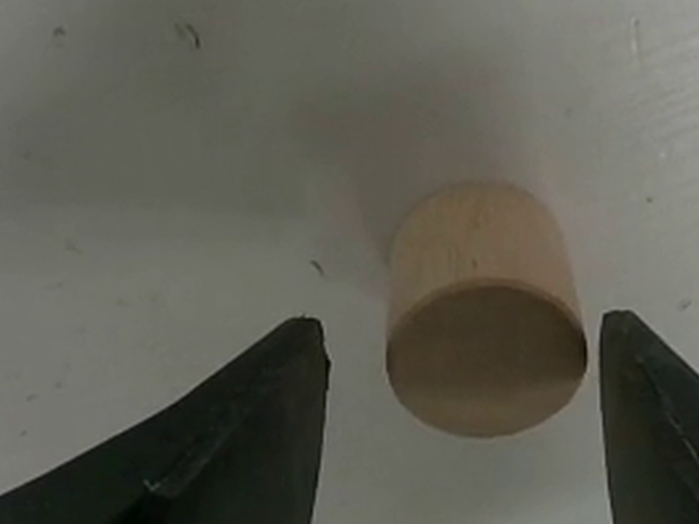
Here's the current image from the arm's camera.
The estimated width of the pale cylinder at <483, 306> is 1.1 inches.
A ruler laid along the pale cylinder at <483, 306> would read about 1.6 inches.
